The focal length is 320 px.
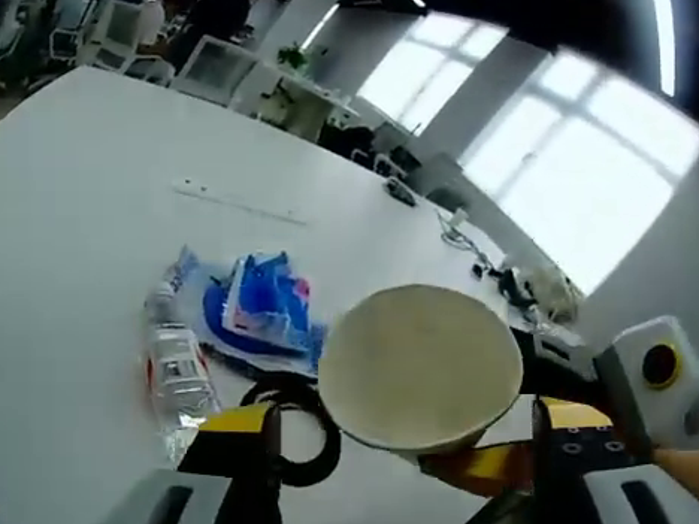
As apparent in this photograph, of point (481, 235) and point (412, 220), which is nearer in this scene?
point (412, 220)

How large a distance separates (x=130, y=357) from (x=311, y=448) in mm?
195

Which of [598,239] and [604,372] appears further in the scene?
[598,239]

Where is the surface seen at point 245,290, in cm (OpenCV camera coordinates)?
(-12.5, 3.3, 36.5)

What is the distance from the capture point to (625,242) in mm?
1656

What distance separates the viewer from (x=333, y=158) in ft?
3.787

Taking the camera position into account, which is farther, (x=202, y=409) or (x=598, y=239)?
(x=598, y=239)

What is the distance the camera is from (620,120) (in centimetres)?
167.1

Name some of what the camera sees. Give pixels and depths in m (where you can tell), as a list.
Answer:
- blue packet [262,305]: 0.345 m
- black tape roll [294,430]: 0.278 m
- clear water bottle [179,370]
- white table [67,203]

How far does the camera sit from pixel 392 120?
356.8cm

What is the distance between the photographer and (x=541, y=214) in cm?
219.7

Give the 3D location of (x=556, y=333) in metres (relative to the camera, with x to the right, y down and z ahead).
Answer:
(0.879, 0.308, 1.122)

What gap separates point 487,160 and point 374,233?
234.3 centimetres

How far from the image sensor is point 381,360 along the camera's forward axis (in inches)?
4.89

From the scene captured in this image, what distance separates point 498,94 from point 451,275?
104.20 inches

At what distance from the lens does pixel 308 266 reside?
519mm

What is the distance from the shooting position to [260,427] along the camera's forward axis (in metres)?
0.091

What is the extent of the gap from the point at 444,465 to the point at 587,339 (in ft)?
7.990
